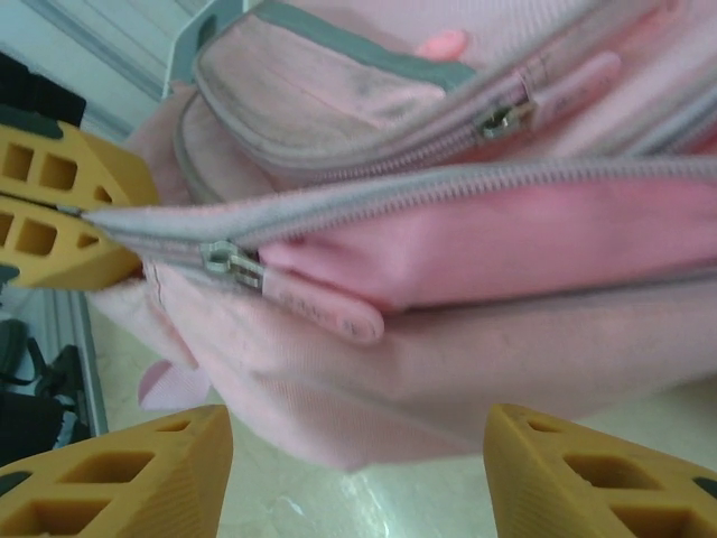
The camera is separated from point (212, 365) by 124 mm.
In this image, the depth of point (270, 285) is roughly 100 mm.
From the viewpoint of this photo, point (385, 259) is 94 mm away.
